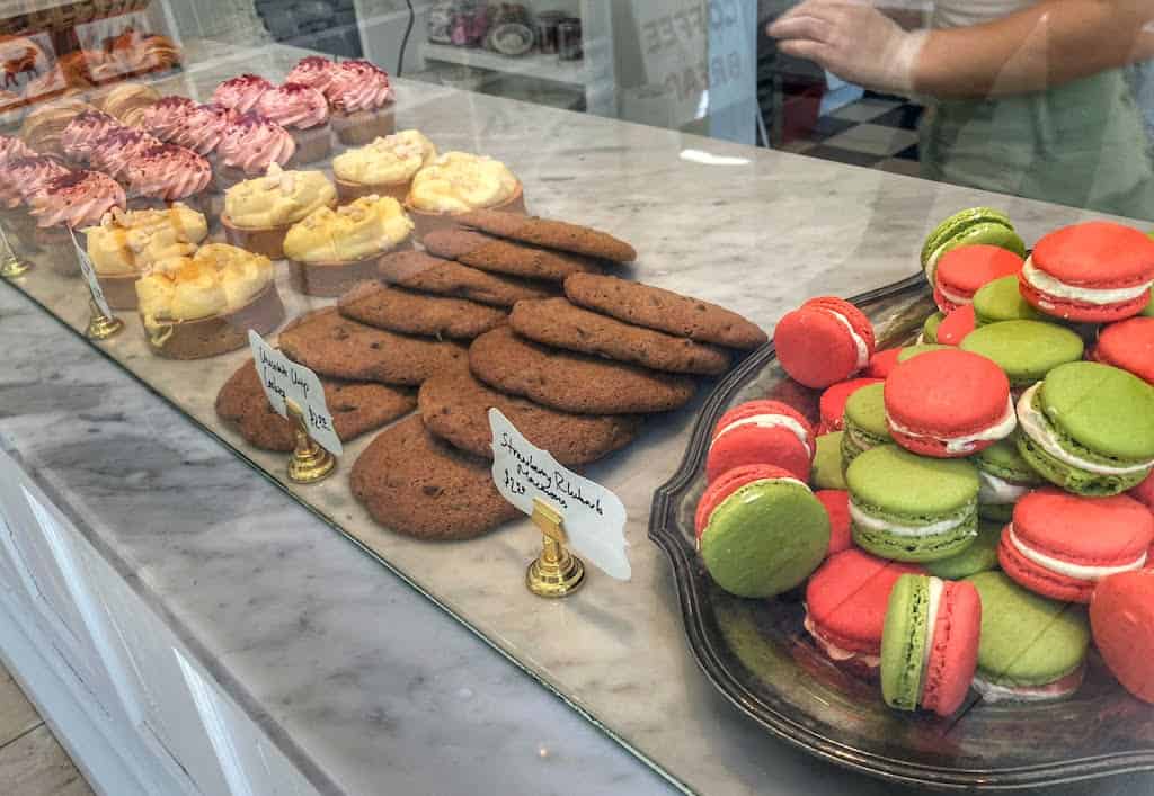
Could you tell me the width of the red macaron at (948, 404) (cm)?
About 4.3 cm.

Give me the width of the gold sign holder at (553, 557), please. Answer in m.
Best guess: 0.021 m.

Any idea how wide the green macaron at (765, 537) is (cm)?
My estimate is 4.6 cm.

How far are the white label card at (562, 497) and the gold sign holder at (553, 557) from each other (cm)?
The distance is about 4.2 cm.

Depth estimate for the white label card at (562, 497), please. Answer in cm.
About 55.1 cm from the camera.

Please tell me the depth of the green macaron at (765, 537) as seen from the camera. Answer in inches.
19.6 in.

